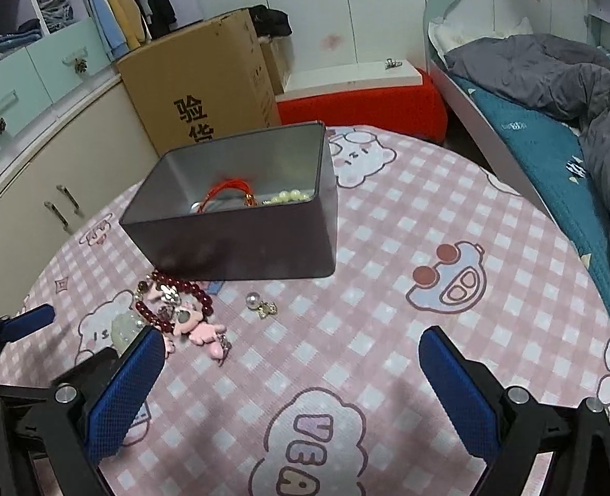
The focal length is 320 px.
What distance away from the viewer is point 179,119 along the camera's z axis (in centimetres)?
100.6

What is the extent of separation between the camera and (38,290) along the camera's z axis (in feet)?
0.895

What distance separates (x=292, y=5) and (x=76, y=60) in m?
1.047

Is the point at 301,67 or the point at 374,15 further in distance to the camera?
the point at 301,67

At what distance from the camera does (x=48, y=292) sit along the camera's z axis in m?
0.268

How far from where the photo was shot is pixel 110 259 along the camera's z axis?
0.913 ft

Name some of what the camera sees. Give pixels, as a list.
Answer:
- red cord bracelet (231,191)

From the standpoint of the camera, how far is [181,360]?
0.634ft

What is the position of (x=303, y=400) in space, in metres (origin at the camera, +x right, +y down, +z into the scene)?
(0.000, 0.085, 0.163)

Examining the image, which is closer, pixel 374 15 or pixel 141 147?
pixel 141 147

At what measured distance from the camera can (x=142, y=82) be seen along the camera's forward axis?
2.893 feet

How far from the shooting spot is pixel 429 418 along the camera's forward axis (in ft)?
0.461

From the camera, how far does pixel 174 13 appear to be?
1138mm

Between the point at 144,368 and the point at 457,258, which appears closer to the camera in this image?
the point at 144,368

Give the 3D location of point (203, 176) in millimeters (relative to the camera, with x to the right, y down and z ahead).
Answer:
(-93, -65, 275)

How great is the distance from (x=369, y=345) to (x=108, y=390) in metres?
0.143

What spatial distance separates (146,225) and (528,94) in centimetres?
118.8

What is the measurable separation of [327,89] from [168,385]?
1393mm
